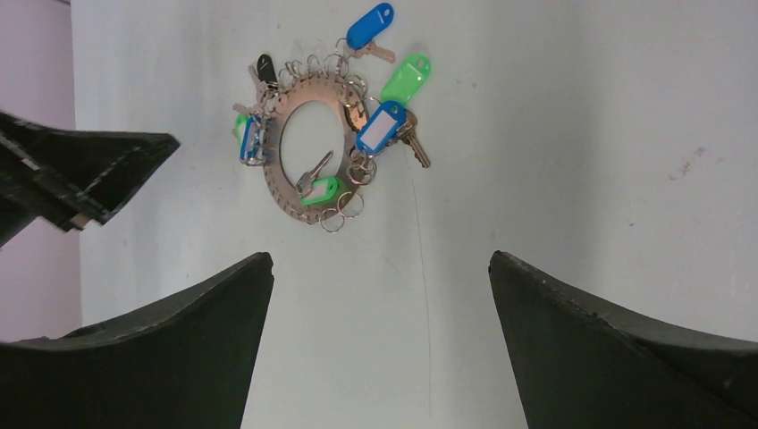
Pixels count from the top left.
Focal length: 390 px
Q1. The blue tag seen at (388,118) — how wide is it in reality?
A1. 2.3 centimetres

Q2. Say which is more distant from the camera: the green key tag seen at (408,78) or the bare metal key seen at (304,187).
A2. the bare metal key

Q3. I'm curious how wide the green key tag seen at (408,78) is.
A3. 2.3 centimetres

